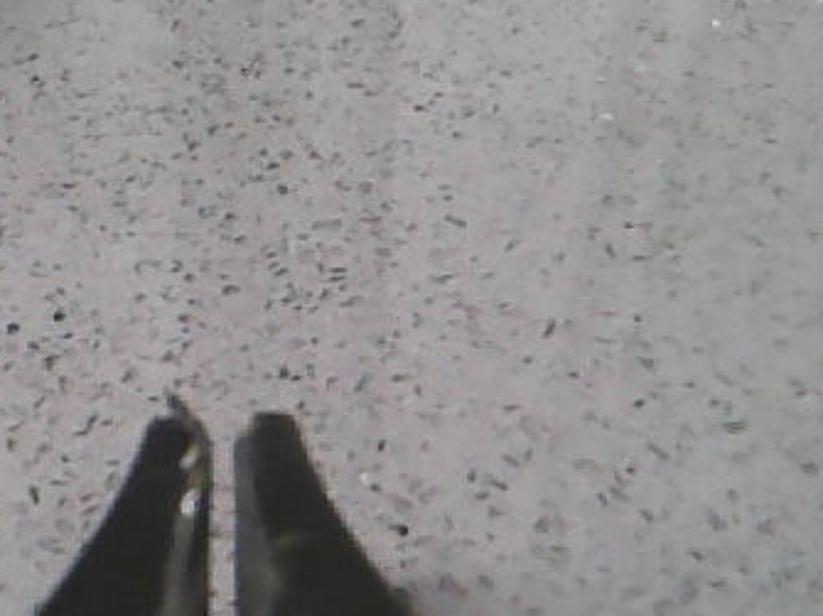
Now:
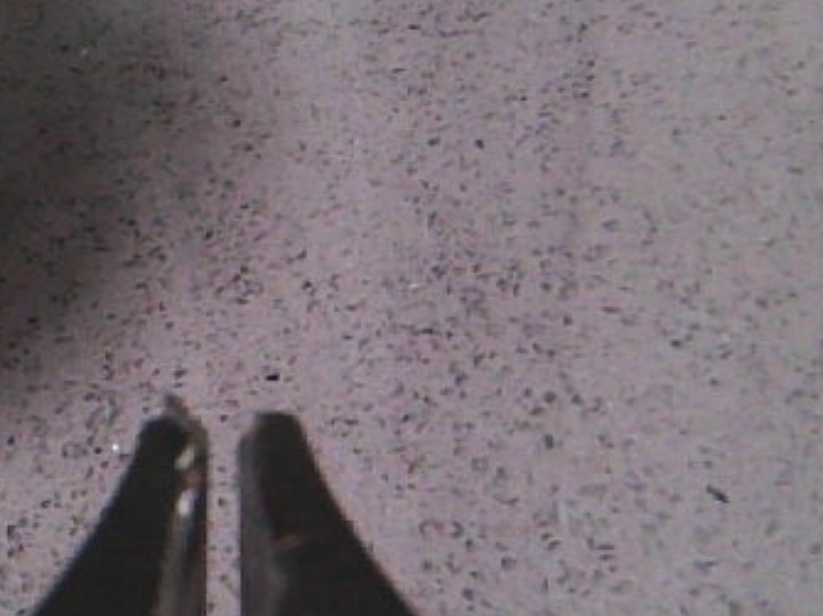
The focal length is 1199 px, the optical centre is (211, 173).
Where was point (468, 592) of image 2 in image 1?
[184, 315]
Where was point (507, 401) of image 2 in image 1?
[241, 158]
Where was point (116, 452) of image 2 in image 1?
out of view
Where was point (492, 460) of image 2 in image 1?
[221, 205]
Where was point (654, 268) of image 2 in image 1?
[401, 51]
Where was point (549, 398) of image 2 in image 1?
[286, 154]
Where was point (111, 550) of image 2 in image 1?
on the gripper
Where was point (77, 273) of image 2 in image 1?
out of view
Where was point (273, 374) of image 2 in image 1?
out of view
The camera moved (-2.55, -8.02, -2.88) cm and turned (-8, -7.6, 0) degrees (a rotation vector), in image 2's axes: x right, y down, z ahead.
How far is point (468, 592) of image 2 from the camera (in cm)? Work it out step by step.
Same point in image 1: (184, 315)
Lens distortion: small
Without the rotation = (184, 315) rotated by (8, 7.6, 0) degrees = (343, 147)
Shift in y = 147 - 592 = -445 px
Pixels from centre = 147 - 173 = -26 px
Depth = (focal length * move down - pixels from centre * move ahead) / shift = (1199 * (-8.02) - (-26) * (-2.88)) / (-445) = (-9615.98 - 74.88) / (-445) = -9690.86 / (-445) = 21.8 cm
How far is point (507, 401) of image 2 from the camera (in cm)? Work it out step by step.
Same point in image 1: (241, 158)
Lens distortion: small
Without the rotation = (241, 158) rotated by (8, 7.6, 0) degrees = (403, -12)
Shift in y = -12 - 401 = -413 px
Pixels from centre = -12 - 173 = -185 px
Depth = (focal length * move down - pixels from centre * move ahead) / shift = (1199 * (-8.02) - (-185) * (-2.88)) / (-413) = (-9615.98 - 532.8) / (-413) = -10148.78 / (-413) = 24.6 cm
